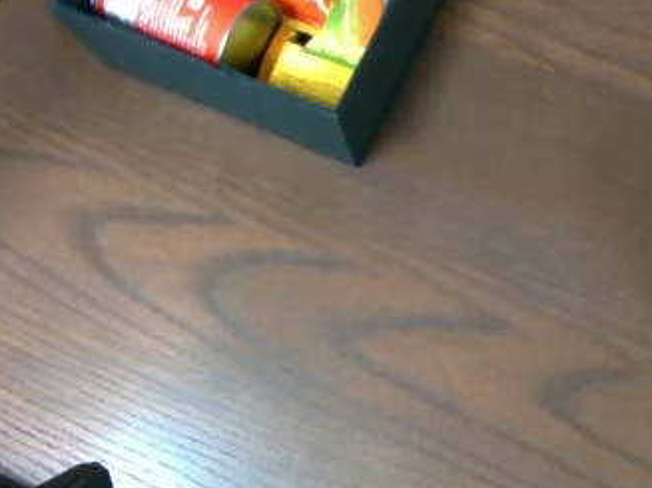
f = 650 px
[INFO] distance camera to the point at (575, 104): 428 millimeters
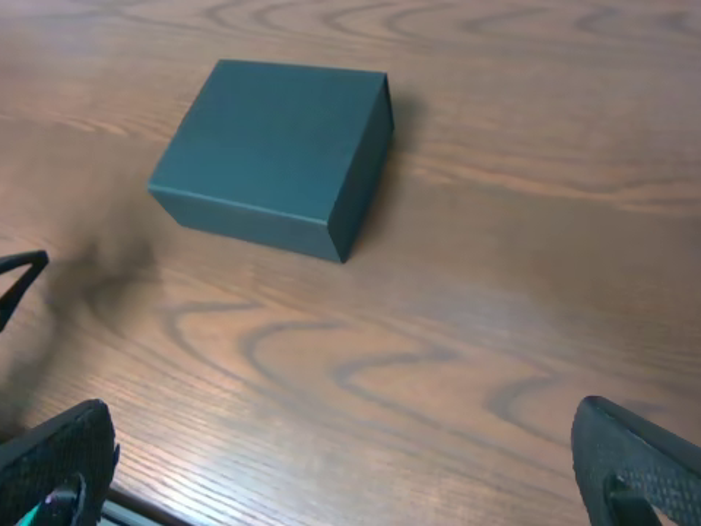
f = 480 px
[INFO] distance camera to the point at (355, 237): 495 millimeters
